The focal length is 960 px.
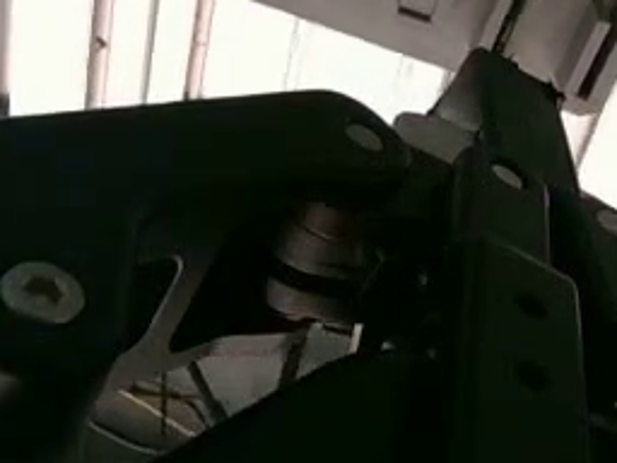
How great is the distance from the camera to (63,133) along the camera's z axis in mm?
96

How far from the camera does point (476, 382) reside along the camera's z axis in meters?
0.082

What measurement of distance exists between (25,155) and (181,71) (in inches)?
12.27

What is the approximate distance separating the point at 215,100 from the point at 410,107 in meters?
0.285

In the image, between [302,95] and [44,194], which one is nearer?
[44,194]

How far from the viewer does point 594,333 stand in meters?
0.111

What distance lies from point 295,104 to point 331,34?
0.266m

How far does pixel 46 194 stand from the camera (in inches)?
3.48

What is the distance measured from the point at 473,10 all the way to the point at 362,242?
253 millimetres

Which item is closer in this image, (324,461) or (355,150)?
(324,461)

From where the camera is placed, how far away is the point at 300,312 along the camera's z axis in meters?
0.114

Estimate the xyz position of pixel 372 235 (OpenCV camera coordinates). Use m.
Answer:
(0.008, 0.000, 0.115)

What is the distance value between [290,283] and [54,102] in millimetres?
324

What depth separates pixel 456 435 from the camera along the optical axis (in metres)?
0.076

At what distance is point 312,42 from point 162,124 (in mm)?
283

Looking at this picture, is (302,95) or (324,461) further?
(302,95)

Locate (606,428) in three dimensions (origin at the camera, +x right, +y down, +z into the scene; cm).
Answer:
(3.1, 2.0, 9.8)

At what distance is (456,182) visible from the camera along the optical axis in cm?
12.0

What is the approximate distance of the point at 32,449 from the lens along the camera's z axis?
0.257 feet

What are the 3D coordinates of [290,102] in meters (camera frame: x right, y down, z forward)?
(-0.002, -0.016, 0.116)

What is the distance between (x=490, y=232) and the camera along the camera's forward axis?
0.109 m
